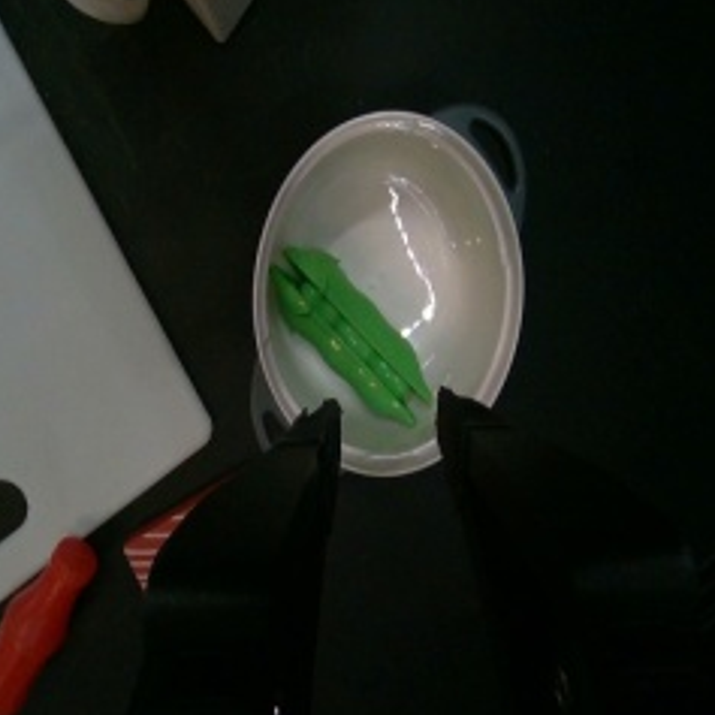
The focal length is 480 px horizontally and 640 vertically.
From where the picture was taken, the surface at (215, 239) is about 23.4 centimetres away.
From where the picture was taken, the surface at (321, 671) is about 27.8 centimetres away.
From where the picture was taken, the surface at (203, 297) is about 23.7 centimetres away.
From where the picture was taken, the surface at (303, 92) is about 22.8 centimetres away.
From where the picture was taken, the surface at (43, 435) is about 23.5 centimetres away.
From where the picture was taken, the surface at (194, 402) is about 24.3 centimetres away.
